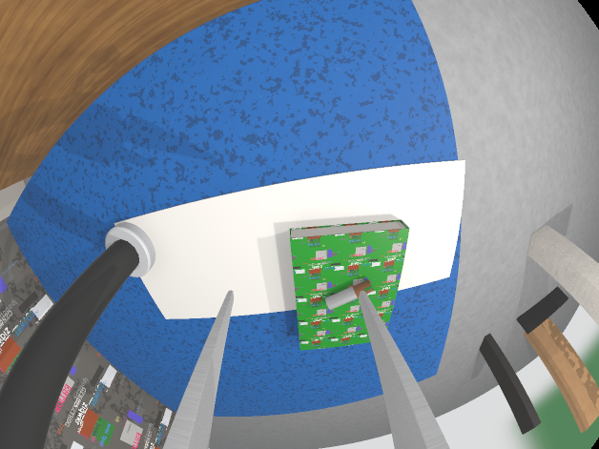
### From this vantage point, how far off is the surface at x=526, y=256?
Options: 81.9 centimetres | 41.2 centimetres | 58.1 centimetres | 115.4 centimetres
115.4 centimetres

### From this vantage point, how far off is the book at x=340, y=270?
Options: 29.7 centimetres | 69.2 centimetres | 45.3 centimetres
29.7 centimetres

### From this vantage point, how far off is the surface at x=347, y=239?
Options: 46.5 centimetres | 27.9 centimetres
27.9 centimetres

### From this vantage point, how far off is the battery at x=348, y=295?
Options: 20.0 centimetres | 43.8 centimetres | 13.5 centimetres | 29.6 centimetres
29.6 centimetres

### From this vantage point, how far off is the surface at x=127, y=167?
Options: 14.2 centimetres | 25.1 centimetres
25.1 centimetres

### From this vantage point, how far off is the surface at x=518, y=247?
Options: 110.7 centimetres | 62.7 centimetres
110.7 centimetres

